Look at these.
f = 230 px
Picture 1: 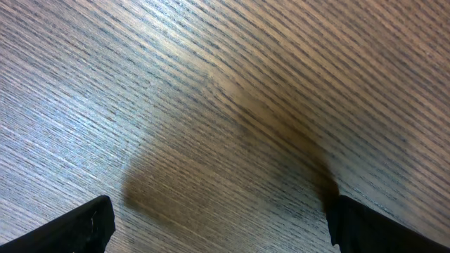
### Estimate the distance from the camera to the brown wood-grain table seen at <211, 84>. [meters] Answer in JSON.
{"result_m": 0.089}

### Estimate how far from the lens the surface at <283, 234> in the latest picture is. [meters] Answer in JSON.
{"result_m": 0.103}

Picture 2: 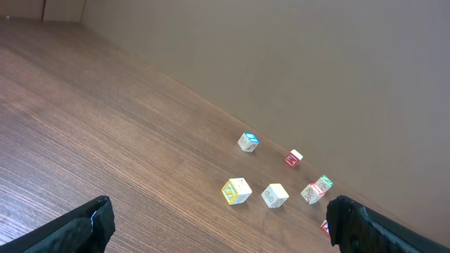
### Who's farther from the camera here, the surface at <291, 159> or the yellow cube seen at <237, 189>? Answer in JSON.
{"result": "surface at <291, 159>"}

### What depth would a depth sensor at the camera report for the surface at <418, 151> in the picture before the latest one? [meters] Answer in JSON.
{"result_m": 0.091}

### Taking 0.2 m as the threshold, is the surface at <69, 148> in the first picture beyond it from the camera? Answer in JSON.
{"result": false}

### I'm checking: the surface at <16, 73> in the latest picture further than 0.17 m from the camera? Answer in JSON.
{"result": true}

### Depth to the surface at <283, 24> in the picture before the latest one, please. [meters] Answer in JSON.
{"result_m": 0.083}

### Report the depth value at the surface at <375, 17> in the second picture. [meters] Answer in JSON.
{"result_m": 0.481}

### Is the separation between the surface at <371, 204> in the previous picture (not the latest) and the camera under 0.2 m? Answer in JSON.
{"result": true}

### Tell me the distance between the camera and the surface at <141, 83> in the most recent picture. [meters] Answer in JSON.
{"result_m": 0.516}

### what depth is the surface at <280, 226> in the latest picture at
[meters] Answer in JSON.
{"result_m": 0.365}

